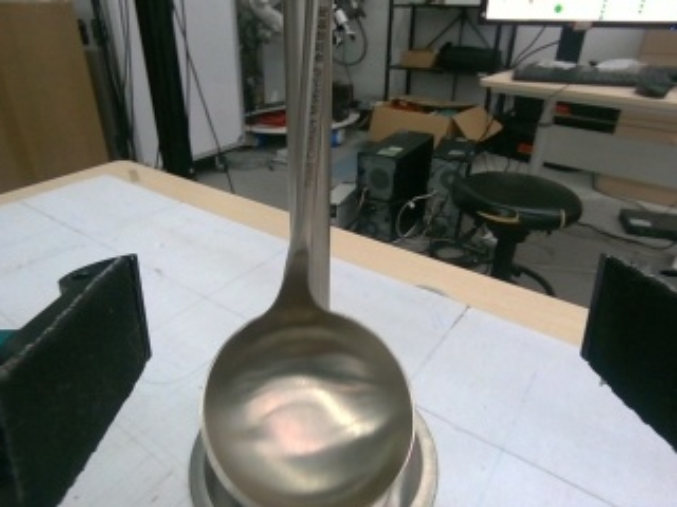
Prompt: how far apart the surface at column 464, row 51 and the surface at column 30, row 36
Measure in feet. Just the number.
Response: 7.7

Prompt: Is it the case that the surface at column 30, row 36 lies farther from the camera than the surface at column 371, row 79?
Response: No.

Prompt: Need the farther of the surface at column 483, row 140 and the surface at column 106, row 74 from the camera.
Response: surface at column 483, row 140

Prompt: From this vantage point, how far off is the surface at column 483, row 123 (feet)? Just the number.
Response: 8.9

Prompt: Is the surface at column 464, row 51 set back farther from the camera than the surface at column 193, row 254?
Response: Yes.

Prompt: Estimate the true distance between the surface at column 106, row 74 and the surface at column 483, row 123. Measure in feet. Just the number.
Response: 6.6

